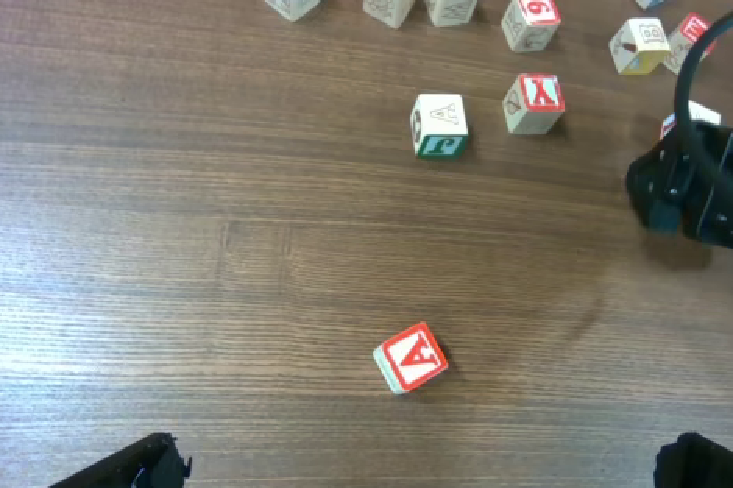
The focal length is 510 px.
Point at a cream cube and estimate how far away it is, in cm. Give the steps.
Location: (640, 47)
Edge pixels: (610, 46), (668, 46)
Size in pixels = 668 - 610 = 58 px
Physical size ≈ 4.4 cm
Depth = focal length * physical size / size in pixels = 510 * 4.4 / 58 = 38.7 cm
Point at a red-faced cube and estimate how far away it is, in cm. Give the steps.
Location: (412, 360)
Edge pixels: (384, 374), (437, 344)
Size in pixels = sqrt((437 - 384)^2 + (374 - 344)^2) = 61 px
Physical size ≈ 3.4 cm
Depth = focal length * physical size / size in pixels = 510 * 3.4 / 61 = 28.4 cm
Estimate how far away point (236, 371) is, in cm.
28.7
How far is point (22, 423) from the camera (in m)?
0.26
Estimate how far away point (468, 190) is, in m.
0.35
